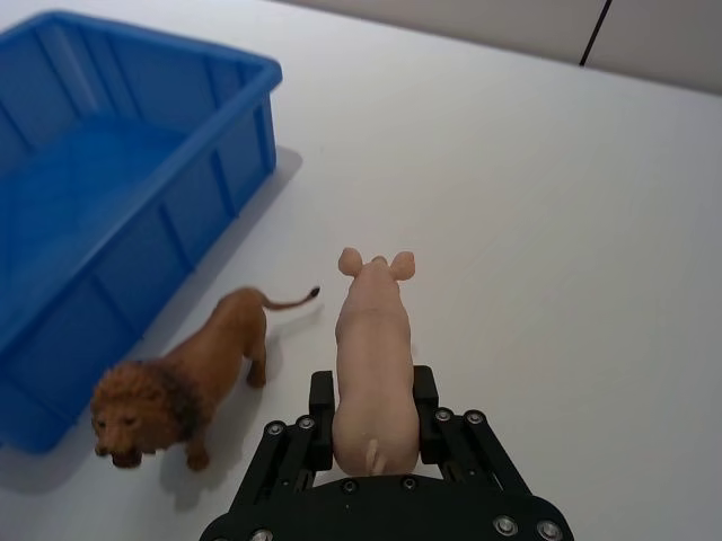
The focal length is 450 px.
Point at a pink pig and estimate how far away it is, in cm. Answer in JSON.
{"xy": [377, 417], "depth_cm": 14.2}
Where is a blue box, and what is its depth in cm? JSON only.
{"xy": [137, 132], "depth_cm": 32.6}
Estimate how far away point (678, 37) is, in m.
0.38
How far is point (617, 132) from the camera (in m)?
0.34
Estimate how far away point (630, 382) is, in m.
0.22
